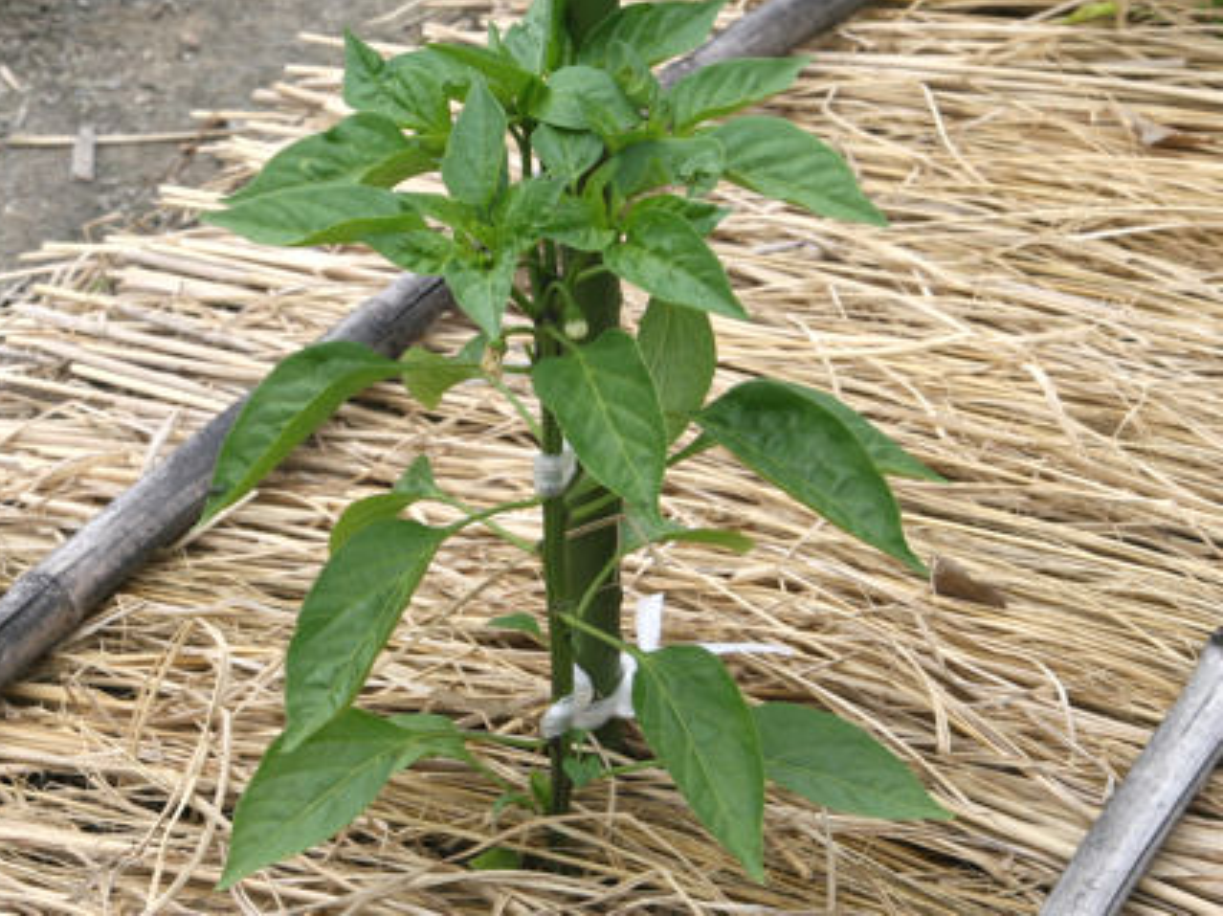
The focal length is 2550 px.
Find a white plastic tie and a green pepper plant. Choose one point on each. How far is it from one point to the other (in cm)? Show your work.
White plastic tie: pixel (621, 696), depth ~ 102.1 cm
Green pepper plant: pixel (575, 389), depth ~ 84.5 cm
Offset in the image plane ~ 12.4 cm
Depth offset = 102.1 - 84.5 = 17.6 cm
Total distance = sqrt(offset in the image plane**2 + depth offset**2) = sqrt(12.4**2 + 17.6**2) = 21.5 cm
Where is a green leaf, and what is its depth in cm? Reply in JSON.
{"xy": [322, 785], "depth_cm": 91.2}
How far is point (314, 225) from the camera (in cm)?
85.3
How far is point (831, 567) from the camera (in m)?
1.138
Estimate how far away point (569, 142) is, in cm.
87.2
